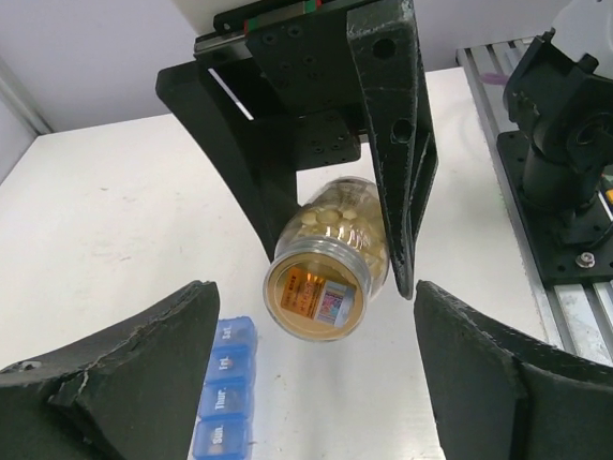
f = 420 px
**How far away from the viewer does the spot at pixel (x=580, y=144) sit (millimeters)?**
304 millimeters

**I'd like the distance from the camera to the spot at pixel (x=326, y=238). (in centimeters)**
16 centimeters

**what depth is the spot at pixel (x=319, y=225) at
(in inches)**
7 inches

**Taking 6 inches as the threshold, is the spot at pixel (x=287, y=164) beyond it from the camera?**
yes

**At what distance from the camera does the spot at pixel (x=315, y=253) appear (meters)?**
0.15 meters

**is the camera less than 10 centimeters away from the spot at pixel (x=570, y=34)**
no

